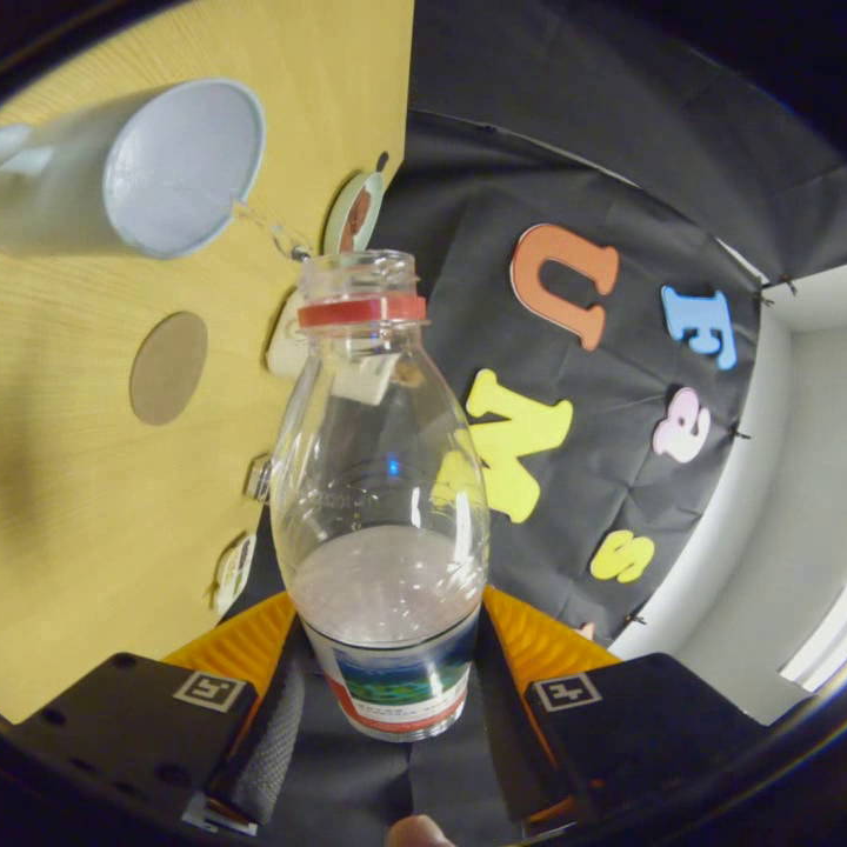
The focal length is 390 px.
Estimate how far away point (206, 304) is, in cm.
32.4
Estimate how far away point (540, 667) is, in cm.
7.9
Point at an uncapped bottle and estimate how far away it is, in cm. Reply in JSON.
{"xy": [380, 494], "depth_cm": 8.7}
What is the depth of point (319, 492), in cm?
8.9
